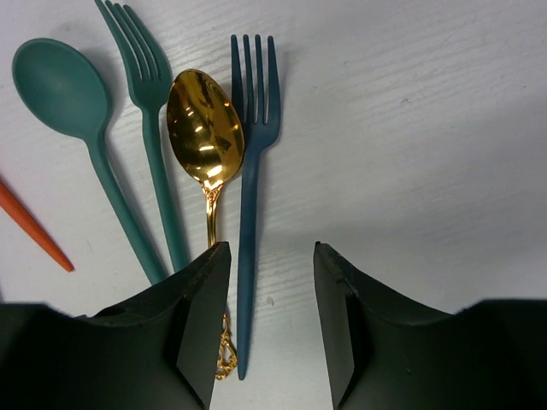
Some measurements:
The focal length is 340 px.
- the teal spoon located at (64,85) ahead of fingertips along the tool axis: 0.05 metres.
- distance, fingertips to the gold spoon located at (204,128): 0.06 metres.
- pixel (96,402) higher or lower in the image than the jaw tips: Lower.
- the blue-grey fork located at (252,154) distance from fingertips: 0.04 metres.
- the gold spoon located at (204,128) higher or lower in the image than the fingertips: Higher.
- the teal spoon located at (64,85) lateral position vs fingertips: 0.09 metres left.
